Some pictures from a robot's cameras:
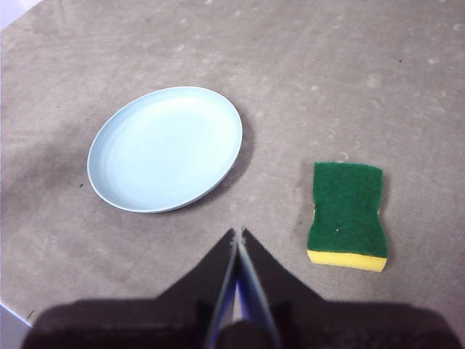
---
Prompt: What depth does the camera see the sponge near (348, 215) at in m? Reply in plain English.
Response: It's roughly 0.310 meters from the lens.

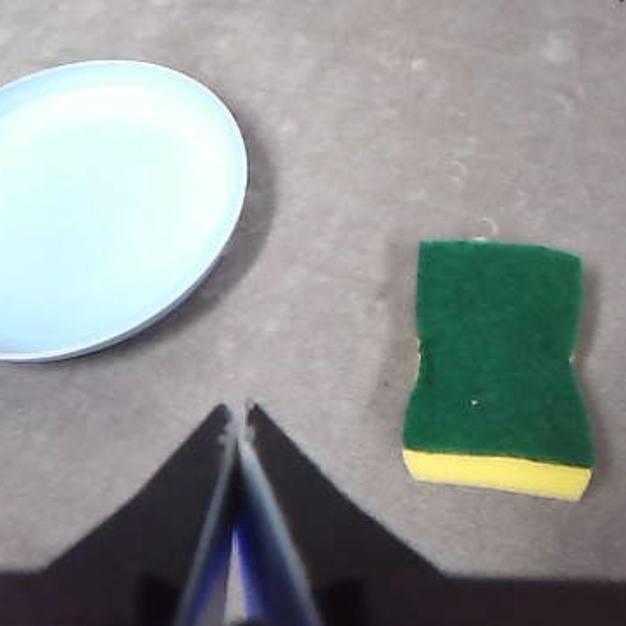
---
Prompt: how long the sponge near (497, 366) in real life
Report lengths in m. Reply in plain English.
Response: I'd guess 0.104 meters.

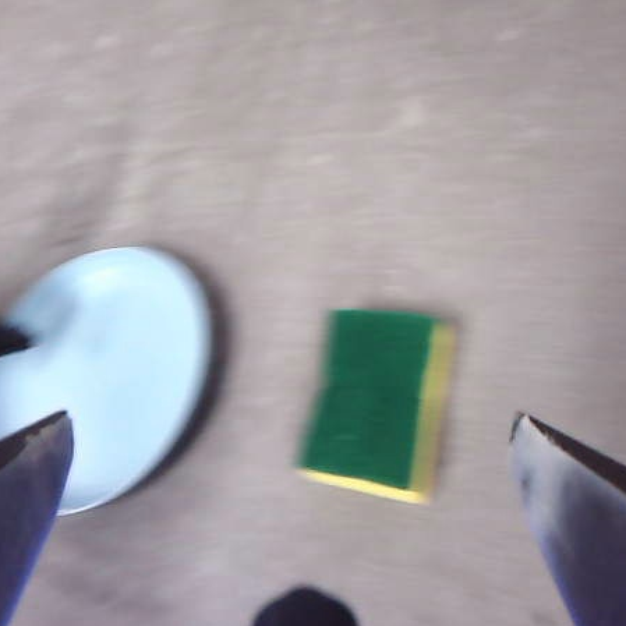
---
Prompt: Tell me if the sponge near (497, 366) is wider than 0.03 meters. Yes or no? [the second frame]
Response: Yes

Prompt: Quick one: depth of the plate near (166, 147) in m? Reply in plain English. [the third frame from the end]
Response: Its depth is about 0.435 meters.

